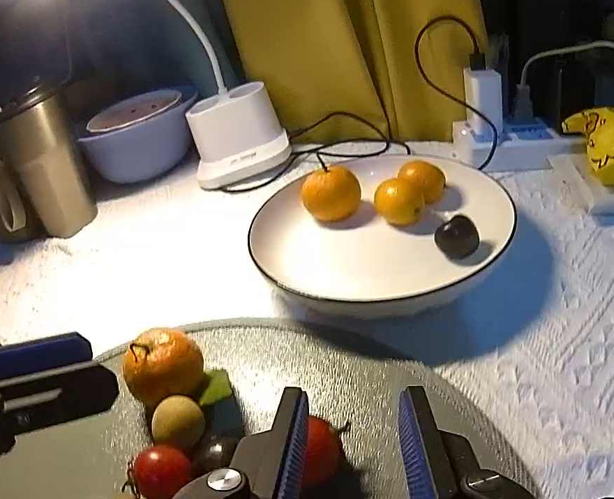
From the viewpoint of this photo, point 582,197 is 0.273m away.
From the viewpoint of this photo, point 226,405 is 0.208m away.
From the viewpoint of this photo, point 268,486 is 0.077m away.
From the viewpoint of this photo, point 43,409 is 0.116m away.
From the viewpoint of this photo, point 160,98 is 0.502m away.
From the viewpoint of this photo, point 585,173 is 0.289m away.
